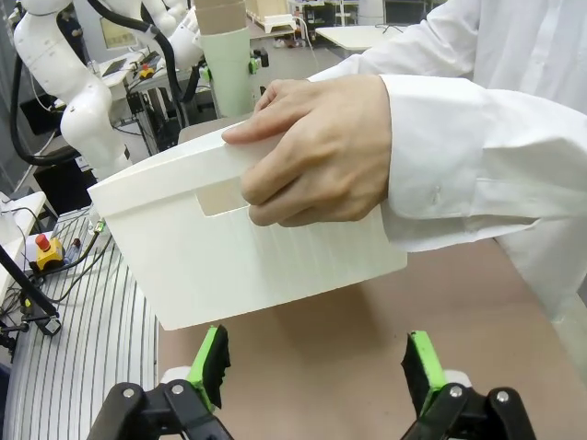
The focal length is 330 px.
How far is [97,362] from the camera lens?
0.568 meters

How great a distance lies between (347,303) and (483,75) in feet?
1.417

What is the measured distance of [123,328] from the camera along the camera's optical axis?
2.062ft

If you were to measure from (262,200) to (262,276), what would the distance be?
124 millimetres

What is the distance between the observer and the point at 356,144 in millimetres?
188

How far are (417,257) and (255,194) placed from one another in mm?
406

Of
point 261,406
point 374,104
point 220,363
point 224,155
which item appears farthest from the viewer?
point 261,406

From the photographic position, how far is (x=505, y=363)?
0.365 m

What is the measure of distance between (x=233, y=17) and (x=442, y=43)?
347 mm

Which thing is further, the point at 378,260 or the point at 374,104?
the point at 378,260

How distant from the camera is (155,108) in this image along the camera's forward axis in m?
2.479

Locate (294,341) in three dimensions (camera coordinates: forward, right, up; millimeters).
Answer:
(441, 1, -170)

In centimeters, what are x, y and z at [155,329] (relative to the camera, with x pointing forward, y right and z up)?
(62.2, -29.0, -22.6)

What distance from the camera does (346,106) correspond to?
189 mm

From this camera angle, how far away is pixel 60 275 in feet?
2.483

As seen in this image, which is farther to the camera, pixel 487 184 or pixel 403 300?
pixel 403 300

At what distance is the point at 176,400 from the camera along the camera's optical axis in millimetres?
84

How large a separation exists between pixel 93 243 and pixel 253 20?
2.191m

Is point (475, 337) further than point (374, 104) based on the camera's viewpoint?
Yes

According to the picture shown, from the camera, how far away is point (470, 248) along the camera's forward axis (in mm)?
524

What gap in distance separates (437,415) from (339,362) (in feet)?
1.188

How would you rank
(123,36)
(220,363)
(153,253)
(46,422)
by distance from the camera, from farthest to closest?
(123,36) > (46,422) > (153,253) > (220,363)

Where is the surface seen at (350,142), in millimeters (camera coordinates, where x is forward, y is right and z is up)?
(187, 33, 46)
